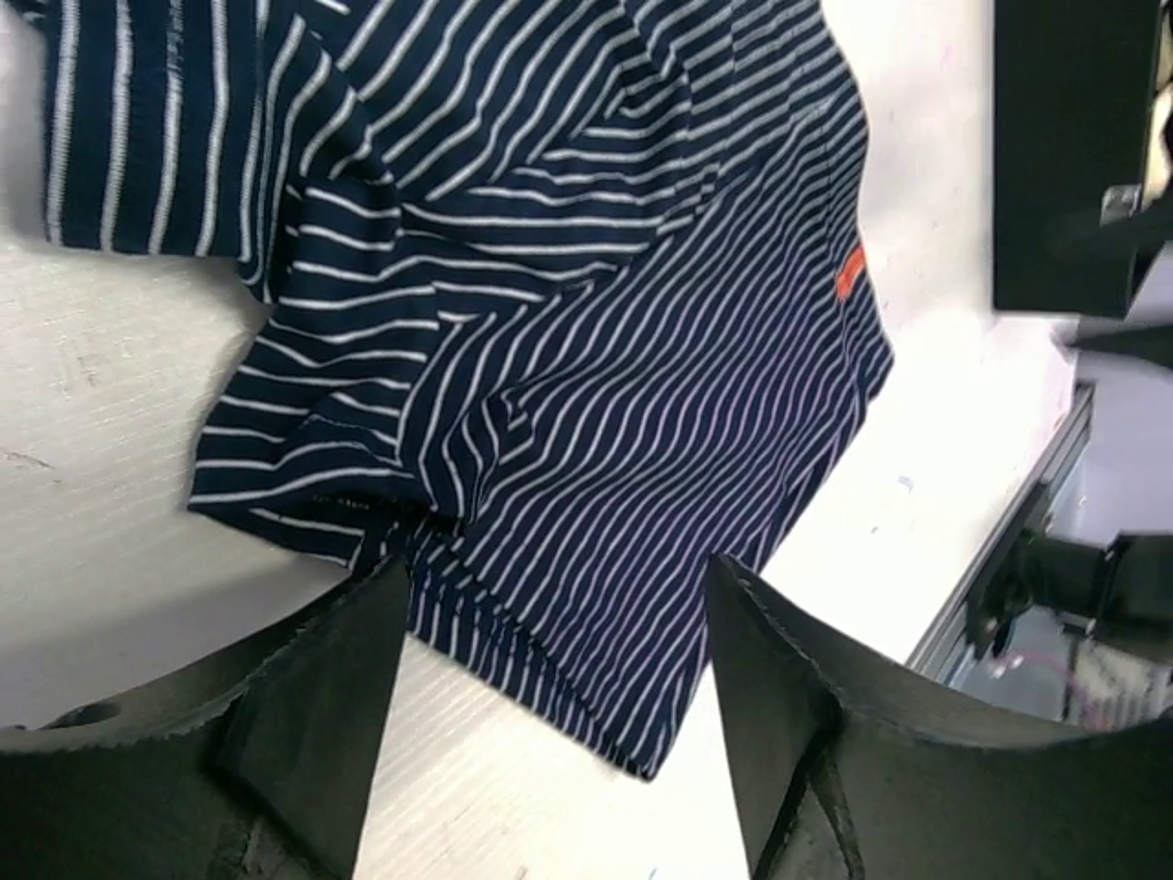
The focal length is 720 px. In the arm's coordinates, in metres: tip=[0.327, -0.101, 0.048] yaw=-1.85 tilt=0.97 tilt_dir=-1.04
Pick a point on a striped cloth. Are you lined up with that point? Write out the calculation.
Striped cloth: pixel (569, 356)
Going straight down, the gripper lands at: (460, 526)
Gap right in the picture ≈ 0.037 m
Gap up in the picture ≈ 0.040 m
Picture right, in the arm's axes = (cos(yaw), sin(yaw)) = (cos(-1.85), sin(-1.85)) = (-0.276, -0.961)
Picture up, in the arm's axes = (-sin(yaw), cos(yaw)) = (0.961, -0.276)
Move = gap right · picture right + gap up · picture up = 0.037 · (-0.276, -0.961) + 0.040 · (0.961, -0.276) = (0.028, -0.047) m
New position = tip + move = (0.327, -0.101) + (0.028, -0.047) = (0.355, -0.148) m
Distance to move = √(0.028² + (-0.047)²) = 0.055 m
Lined up (within 0.02 m)? 0.055 ≥ 0.02, so no
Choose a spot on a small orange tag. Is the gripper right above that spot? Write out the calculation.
Small orange tag: pixel (856, 257)
Going straight down, the gripper lands at: (460, 526)
Gap right in the picture ≈ 0.211 m
Gap up in the picture ≈ 0.072 m
Picture right, in the arm's axes = (cos(yaw), sin(yaw)) = (cos(-1.85), sin(-1.85)) = (-0.276, -0.961)
Picture up, in the arm's axes = (-sin(yaw), cos(yaw)) = (0.961, -0.276)
Move = gap right · picture right + gap up · picture up = 0.211 · (-0.276, -0.961) + 0.072 · (0.961, -0.276) = (0.011, -0.223) m
New position = tip + move = (0.327, -0.101) + (0.011, -0.223) = (0.338, -0.324) m
Distance to move = √(0.011² + (-0.223)²) = 0.223 m
Lined up (within 0.02 m)? 0.223 ≥ 0.02, so no
